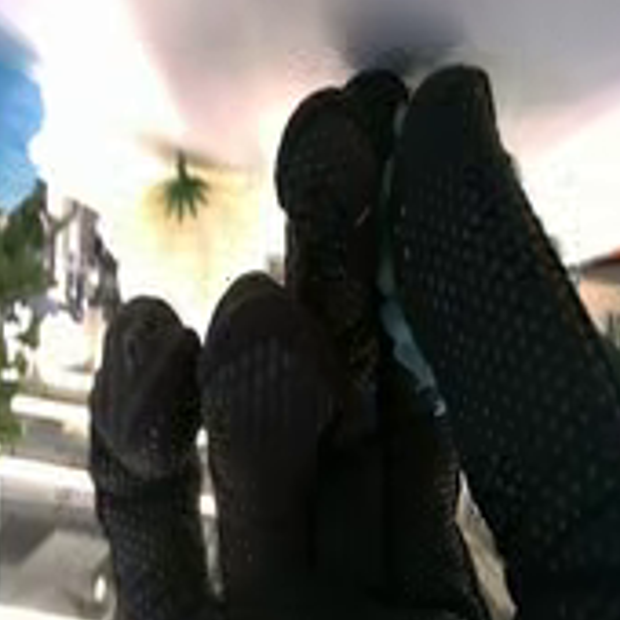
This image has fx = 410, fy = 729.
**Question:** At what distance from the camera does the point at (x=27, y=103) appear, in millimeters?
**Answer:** 112 millimeters

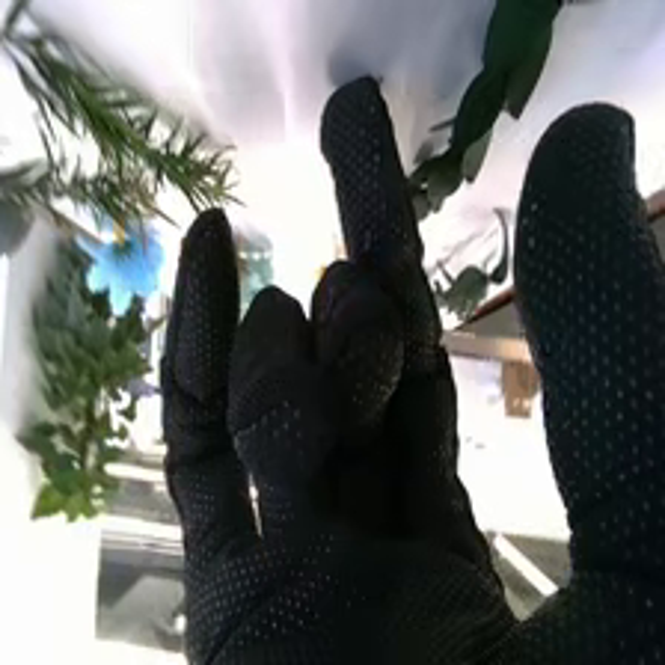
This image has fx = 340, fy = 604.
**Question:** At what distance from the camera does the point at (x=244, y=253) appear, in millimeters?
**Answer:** 220 millimeters

